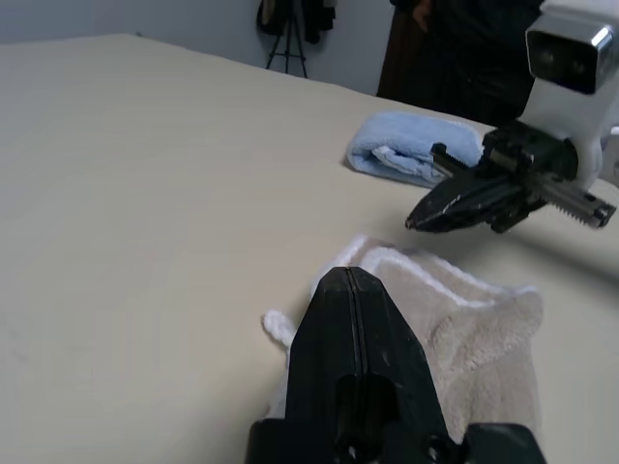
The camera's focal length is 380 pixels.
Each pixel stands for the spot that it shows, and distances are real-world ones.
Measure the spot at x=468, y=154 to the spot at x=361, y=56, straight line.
1268 mm
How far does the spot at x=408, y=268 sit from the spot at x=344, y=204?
168 mm
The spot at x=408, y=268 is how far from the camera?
239 mm
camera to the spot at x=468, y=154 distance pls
441 mm
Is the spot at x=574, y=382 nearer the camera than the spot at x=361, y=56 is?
Yes
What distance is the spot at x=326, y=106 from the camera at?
640 mm
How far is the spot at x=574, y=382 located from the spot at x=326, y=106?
522 mm
